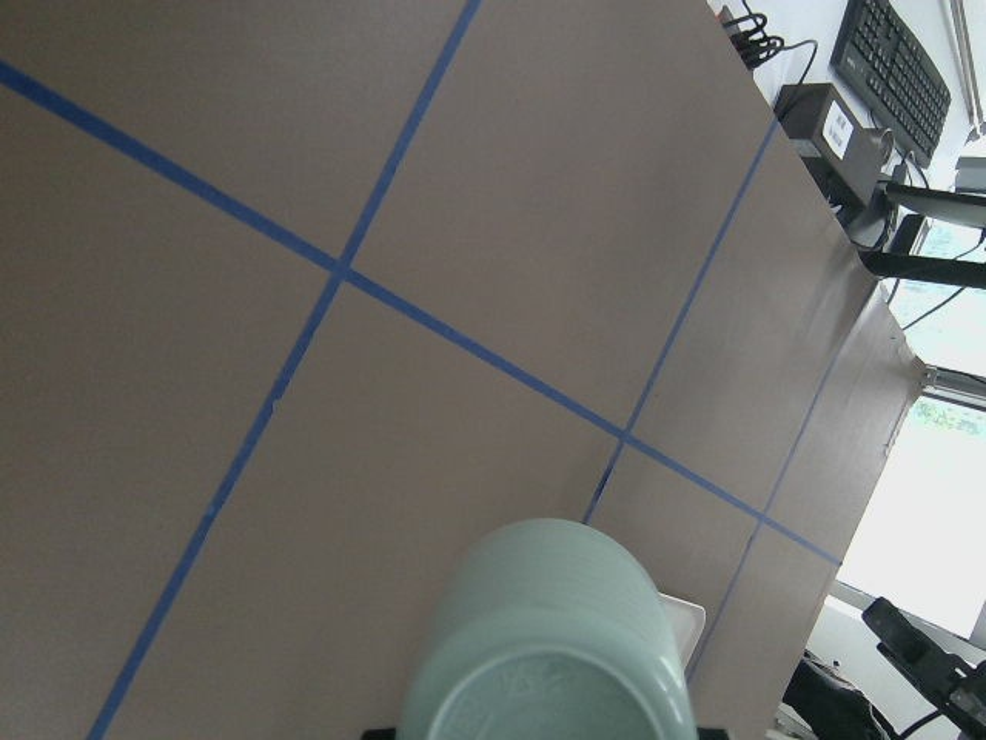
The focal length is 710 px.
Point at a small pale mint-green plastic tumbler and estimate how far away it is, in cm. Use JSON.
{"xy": [552, 646], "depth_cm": 13.3}
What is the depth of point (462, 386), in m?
0.597
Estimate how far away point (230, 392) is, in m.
0.468
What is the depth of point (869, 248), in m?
1.159
